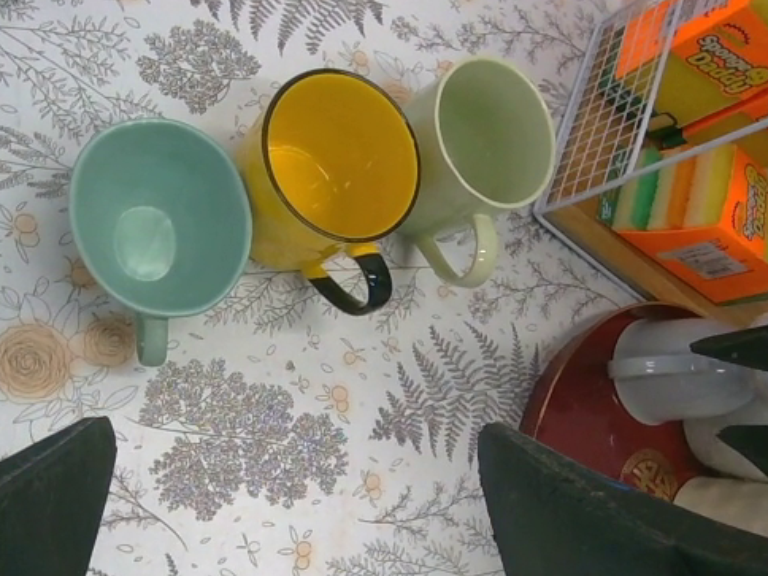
Question: Hauling the teal mug at pixel (159, 203) over to the pale green ceramic mug at pixel (480, 119), which side of the teal mug at pixel (159, 203) is the leading side, left or right?
Options: right | left
Answer: right

Question: Between saying the teal mug at pixel (159, 203) is on the photo's right and saying it is on the photo's left, which is the mistake, the second or the first?
Options: the second | the first
Answer: the first

Question: Would cropping away the left half of the photo leave the part of the red plate at pixel (575, 413) in it?
Options: yes | no
Answer: yes

Question: The white mug at pixel (664, 381) would linger in the frame longest under a pan in which direction, left or right?
Options: right | left
Answer: right

Question: To help someone find the white mug at pixel (664, 381), should I tell them to look right of the pale green ceramic mug at pixel (480, 119) in the image?
Options: yes | no
Answer: yes

